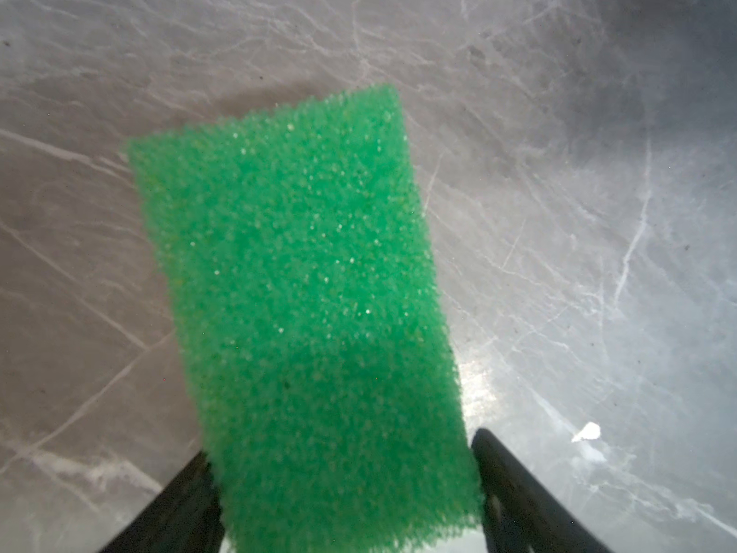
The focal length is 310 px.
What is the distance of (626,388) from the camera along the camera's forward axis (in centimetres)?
14.2

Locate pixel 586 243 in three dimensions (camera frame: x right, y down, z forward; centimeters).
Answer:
(9.3, -1.3, 13.7)

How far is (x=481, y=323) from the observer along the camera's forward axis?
13.0 centimetres

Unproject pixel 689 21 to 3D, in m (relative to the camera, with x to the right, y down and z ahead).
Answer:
(0.142, -0.106, 0.143)

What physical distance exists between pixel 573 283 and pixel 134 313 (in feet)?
0.574

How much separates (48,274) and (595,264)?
0.214 metres

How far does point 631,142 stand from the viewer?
14.0 cm

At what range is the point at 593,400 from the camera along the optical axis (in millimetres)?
139

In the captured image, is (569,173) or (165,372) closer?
(165,372)

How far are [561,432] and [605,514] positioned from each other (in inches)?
1.58

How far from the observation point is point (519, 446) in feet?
0.441

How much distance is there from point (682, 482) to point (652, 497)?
1.6 centimetres

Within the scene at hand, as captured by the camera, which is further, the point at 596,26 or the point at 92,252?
the point at 596,26

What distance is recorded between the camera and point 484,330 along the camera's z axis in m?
0.131

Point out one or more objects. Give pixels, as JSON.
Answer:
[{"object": "green-topped sponge", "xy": [297, 296]}]

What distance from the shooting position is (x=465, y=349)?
0.130 metres

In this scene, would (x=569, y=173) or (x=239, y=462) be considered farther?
(x=569, y=173)

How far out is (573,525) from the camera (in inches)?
2.49
